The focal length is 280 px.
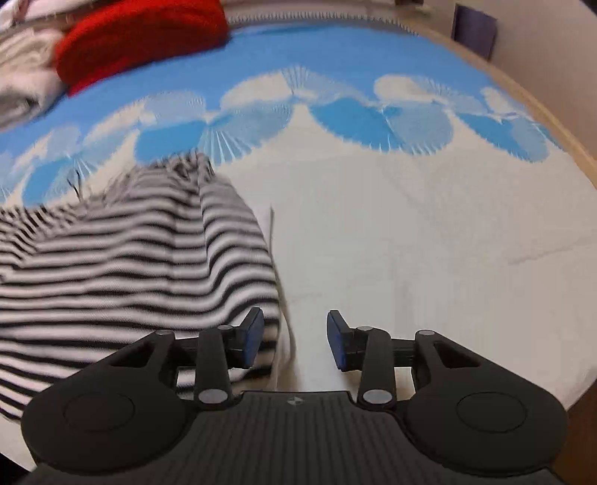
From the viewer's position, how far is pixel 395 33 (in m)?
0.790

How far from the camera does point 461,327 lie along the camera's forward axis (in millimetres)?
209

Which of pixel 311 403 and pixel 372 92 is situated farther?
pixel 372 92

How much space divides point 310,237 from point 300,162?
0.116 m

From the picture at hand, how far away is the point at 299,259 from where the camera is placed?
0.831 feet

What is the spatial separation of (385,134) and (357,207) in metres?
0.164

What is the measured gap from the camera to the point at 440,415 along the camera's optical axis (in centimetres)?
4.7

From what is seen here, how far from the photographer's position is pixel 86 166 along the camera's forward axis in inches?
14.29

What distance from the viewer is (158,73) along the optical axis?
0.574m

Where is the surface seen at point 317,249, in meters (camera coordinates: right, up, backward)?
(0.019, 0.002, -0.259)

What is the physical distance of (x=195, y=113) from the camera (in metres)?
0.416

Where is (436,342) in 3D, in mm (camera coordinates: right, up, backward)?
(47, -31, -82)

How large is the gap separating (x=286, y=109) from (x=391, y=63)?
39.1cm

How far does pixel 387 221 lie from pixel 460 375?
233 mm

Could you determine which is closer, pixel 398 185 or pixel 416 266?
pixel 416 266

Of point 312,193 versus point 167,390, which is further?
point 312,193

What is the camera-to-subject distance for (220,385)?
6.2 centimetres
